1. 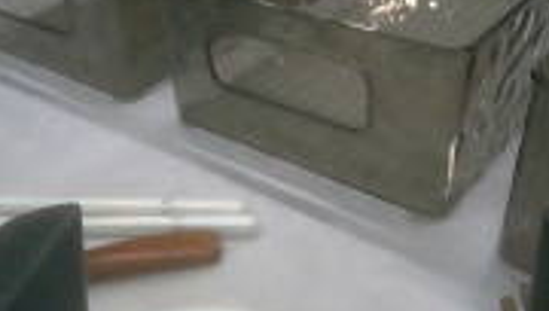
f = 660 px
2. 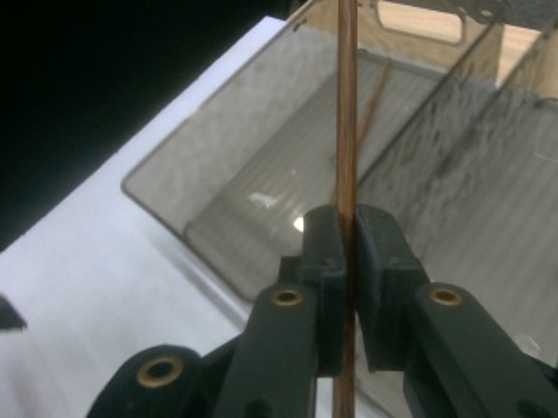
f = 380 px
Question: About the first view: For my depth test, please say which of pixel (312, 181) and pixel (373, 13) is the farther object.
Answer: Pixel (373, 13).

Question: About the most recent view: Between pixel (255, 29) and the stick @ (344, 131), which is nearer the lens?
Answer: The stick @ (344, 131).

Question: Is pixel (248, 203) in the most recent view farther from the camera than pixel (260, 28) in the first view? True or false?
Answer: True.

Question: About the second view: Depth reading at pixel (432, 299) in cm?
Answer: 6.8 cm.

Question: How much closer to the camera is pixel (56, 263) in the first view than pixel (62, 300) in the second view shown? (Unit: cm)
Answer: 25.8 cm.

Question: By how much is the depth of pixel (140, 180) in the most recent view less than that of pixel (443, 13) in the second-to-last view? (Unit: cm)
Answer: 14.2 cm.

